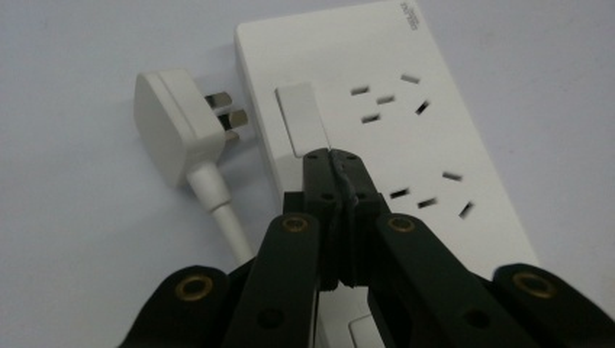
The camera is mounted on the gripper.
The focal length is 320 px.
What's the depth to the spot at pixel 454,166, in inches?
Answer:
4.8
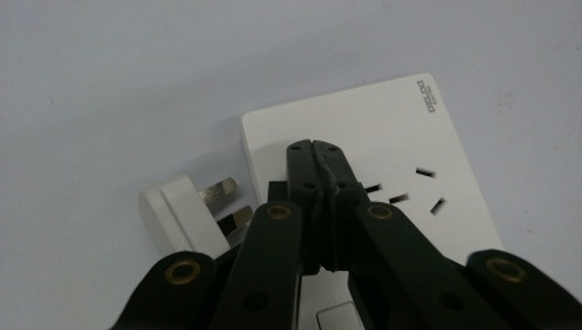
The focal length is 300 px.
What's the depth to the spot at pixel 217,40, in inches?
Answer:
5.9
